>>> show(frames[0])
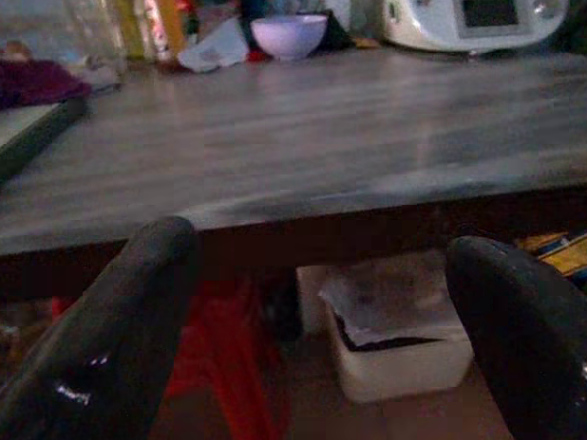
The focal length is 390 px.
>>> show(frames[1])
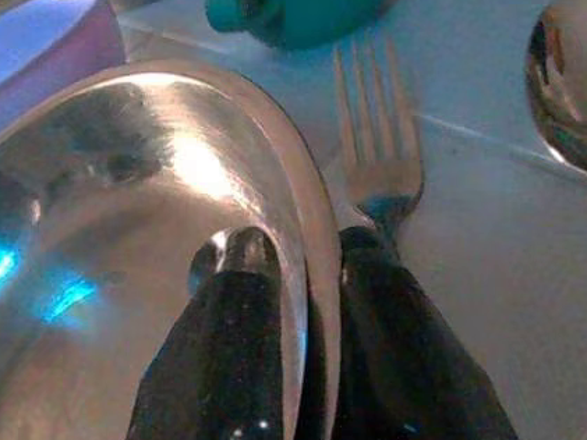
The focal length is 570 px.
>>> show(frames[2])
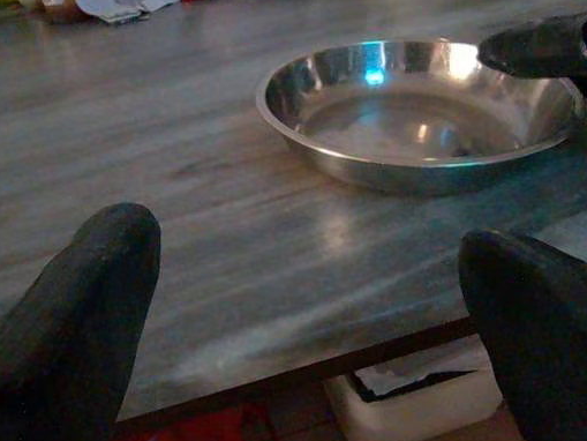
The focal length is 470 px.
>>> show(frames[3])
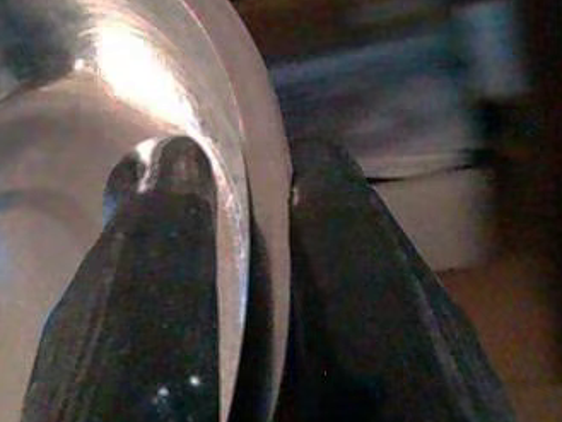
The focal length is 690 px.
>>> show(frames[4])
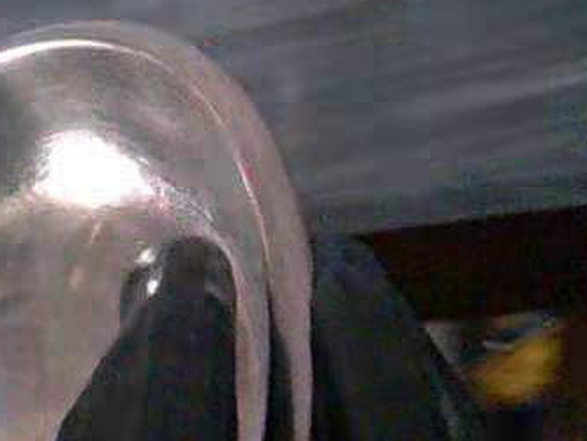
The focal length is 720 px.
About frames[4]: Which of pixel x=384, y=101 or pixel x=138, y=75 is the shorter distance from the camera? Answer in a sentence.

For pixel x=384, y=101 versus pixel x=138, y=75, closer to the camera is pixel x=138, y=75.

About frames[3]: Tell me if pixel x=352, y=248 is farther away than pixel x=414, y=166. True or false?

false

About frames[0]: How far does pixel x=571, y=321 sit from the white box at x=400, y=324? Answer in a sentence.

The estimated distance from pixel x=571, y=321 to the white box at x=400, y=324 is 0.715 m.

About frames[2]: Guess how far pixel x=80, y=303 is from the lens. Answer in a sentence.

As far as I can tell, pixel x=80, y=303 is 0.066 m from the camera.

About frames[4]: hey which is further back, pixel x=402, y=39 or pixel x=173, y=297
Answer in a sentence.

Of the two, pixel x=402, y=39 and pixel x=173, y=297, the farther is pixel x=402, y=39.

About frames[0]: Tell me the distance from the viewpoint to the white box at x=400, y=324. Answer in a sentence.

From the lens, the white box at x=400, y=324 is about 0.735 m away.

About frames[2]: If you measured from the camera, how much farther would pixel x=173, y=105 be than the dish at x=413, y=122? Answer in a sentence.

Measured from the camera, pixel x=173, y=105 sits behind the dish at x=413, y=122 by 0.042 m.

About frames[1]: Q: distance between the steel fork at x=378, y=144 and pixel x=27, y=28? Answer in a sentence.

The steel fork at x=378, y=144 and pixel x=27, y=28 sit about 0.190 m from each other.

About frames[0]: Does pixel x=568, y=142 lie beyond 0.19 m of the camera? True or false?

true

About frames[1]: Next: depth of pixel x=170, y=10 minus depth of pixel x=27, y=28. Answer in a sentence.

The distance from the camera to pixel x=170, y=10 minus the distance to pixel x=27, y=28 comes out to 0.104 m.

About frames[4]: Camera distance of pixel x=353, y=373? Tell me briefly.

Pixel x=353, y=373 is at a depth of 0.069 m.

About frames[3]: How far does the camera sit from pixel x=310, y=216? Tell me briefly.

The depth at pixel x=310, y=216 is 0.075 m.

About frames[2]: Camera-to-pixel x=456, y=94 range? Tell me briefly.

The distance between the lens and pixel x=456, y=94 is 0.273 m.

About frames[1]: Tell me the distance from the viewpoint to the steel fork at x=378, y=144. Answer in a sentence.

Seen from the camera, the steel fork at x=378, y=144 lies at a depth of 0.175 m.

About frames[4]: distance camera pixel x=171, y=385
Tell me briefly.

In camera coordinates, pixel x=171, y=385 has a depth of 0.066 m.

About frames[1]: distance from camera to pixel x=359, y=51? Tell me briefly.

Pixel x=359, y=51 is at a depth of 0.225 m.

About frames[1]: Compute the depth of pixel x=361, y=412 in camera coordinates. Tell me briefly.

Along the camera's viewing axis, pixel x=361, y=412 is 0.064 m out.

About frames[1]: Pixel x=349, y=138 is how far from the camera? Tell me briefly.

The depth at pixel x=349, y=138 is 0.182 m.

